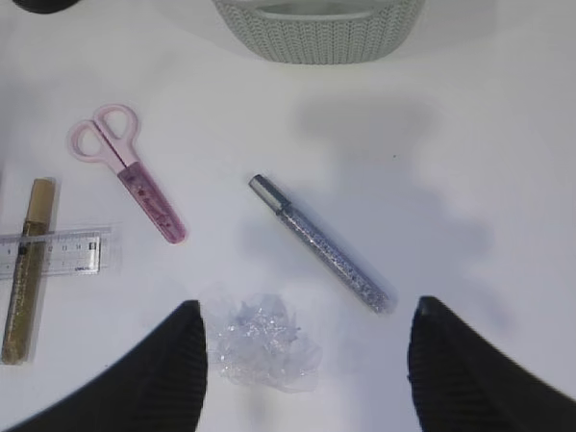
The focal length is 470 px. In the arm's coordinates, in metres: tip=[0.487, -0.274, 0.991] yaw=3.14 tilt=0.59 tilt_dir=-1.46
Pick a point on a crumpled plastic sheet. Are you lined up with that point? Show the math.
Crumpled plastic sheet: at (262, 344)
Going straight down, the gripper lands at: (321, 298)
Error right in the image ≈ -0.041 m
Error up in the image ≈ -0.030 m
Image right, in the arm's axes = (cos(yaw), sin(yaw)) = (cos(3.14), sin(3.14)) = (-1.000, 0.002)
Image up, in the arm's axes = (-sin(yaw), cos(yaw)) = (-0.002, -1.000)
Move = error right · image right + error up · image up = -0.041 · (-1.000, 0.002) + (-0.030) · (-0.002, -1.000) = (0.041, 0.030) m
Target = tip + move = (0.487, -0.274) + (0.041, 0.030) = (0.528, -0.244) m
Length of the move = √(0.041² + 0.030²) = 0.051 m
Lined up (within 0.02 m)? 0.051 ≥ 0.02, so no
